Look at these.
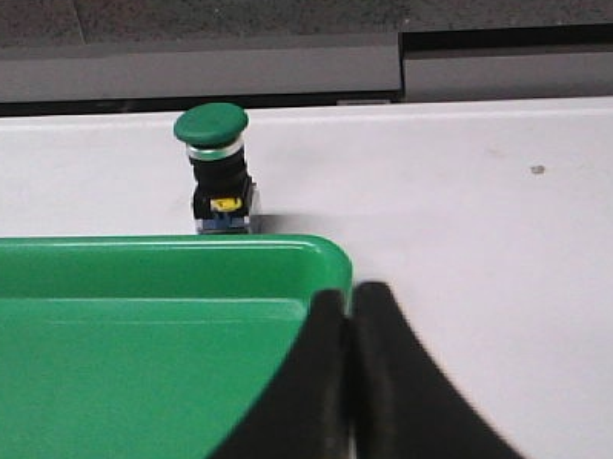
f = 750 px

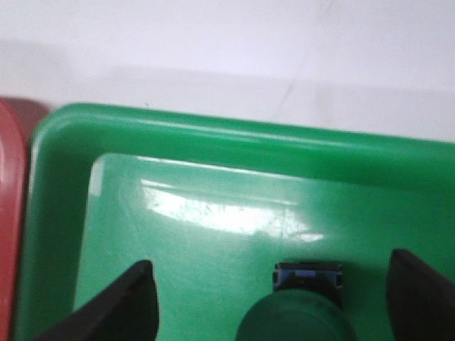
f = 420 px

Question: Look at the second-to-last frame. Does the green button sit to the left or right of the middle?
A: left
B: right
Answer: A

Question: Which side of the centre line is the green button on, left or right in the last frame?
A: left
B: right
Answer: B

